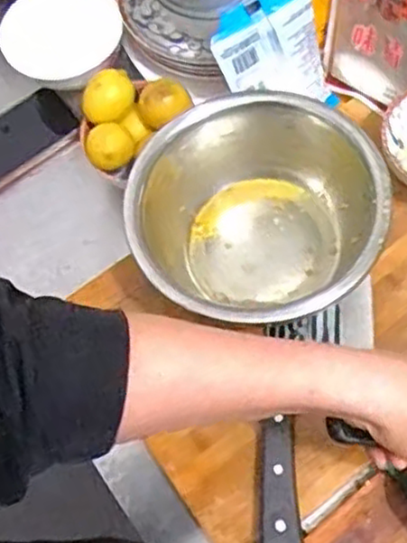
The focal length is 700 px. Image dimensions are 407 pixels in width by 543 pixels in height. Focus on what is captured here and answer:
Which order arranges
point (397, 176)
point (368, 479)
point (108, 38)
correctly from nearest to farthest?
point (368, 479) → point (397, 176) → point (108, 38)

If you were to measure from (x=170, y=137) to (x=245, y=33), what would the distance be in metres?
0.123

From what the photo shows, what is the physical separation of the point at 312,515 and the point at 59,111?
510mm

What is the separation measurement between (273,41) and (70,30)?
0.219 m

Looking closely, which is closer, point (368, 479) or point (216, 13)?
point (368, 479)

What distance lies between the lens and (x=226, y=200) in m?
0.671

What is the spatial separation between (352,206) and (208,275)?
0.488ft

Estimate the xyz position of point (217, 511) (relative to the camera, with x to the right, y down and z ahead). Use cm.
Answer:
(1.3, 19.0, 57.8)

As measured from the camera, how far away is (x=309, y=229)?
2.132 feet

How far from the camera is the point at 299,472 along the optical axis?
22.68 inches

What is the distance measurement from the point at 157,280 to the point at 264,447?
0.159m

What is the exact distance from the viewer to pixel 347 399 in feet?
1.231

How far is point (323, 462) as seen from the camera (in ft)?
1.903

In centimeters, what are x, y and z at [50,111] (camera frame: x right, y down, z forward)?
(-17.4, -18.3, 80.2)

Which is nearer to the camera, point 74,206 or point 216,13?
point 216,13

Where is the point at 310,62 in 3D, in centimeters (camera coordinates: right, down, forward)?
(10.7, -20.9, 68.0)

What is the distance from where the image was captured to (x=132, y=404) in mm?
362

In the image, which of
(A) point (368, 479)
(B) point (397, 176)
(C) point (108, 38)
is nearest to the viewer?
(A) point (368, 479)

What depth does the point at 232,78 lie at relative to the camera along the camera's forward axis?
2.133 feet

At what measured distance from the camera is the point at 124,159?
65.2 centimetres

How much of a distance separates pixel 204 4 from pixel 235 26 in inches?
1.46

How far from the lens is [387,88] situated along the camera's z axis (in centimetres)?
68.2

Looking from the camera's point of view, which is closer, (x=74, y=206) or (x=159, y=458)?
(x=159, y=458)
